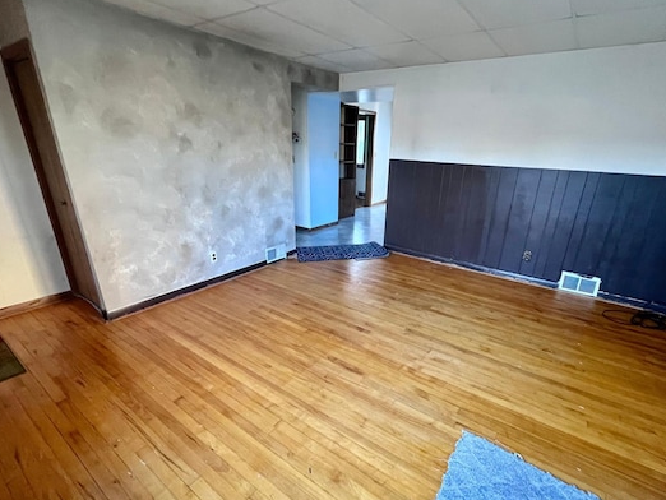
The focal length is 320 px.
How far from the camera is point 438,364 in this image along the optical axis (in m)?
2.32

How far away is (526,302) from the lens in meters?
3.26

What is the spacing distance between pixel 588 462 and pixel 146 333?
3.17 meters

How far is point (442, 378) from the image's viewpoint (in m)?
2.17

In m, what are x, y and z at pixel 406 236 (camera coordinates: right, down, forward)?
(1.13, -0.18, 4.77)

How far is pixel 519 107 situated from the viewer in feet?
11.8

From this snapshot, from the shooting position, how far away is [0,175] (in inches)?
116

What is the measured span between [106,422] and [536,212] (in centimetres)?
431

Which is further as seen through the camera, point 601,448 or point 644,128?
point 644,128

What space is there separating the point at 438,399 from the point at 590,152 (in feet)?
10.3

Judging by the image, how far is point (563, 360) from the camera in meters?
2.34

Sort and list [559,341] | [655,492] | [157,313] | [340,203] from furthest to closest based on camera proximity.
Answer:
[340,203] > [157,313] > [559,341] > [655,492]

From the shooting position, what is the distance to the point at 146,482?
1541mm

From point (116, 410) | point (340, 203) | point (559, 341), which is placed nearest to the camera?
point (116, 410)

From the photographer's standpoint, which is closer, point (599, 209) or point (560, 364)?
point (560, 364)

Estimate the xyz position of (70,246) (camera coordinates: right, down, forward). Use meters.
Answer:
(-2.37, -0.01, 3.19)

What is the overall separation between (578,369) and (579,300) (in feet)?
4.67

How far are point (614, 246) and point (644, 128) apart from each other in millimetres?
1165

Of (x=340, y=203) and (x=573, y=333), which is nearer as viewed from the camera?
(x=573, y=333)

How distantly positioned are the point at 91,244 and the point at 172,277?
759 mm

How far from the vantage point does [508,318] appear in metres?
2.95

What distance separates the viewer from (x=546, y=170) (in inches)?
139

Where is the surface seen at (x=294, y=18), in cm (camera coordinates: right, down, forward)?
(-29, -186, 279)
